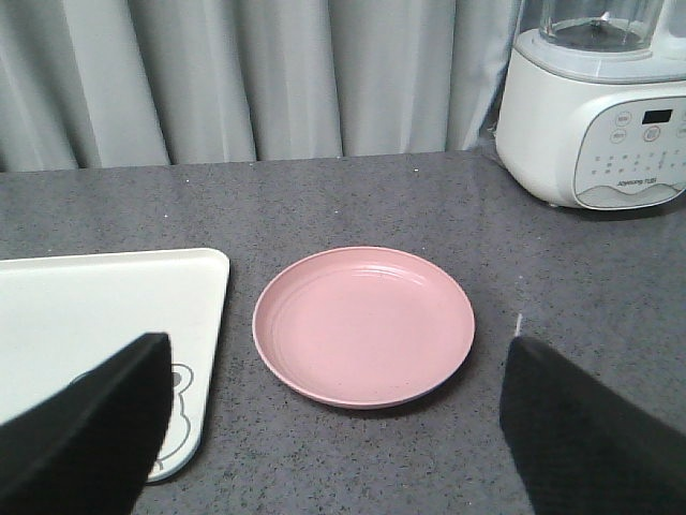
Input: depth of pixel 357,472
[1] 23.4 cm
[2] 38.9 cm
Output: 2
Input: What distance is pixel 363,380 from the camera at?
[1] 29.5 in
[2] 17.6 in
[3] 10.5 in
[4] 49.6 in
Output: 2
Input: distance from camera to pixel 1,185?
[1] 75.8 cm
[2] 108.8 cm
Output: 1
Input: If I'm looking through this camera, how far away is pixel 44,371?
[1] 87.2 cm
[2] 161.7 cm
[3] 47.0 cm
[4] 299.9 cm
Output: 3
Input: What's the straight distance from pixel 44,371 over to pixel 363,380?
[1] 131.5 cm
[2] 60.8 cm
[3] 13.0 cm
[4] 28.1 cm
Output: 4
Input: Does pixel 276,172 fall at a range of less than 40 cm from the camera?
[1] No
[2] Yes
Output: 1
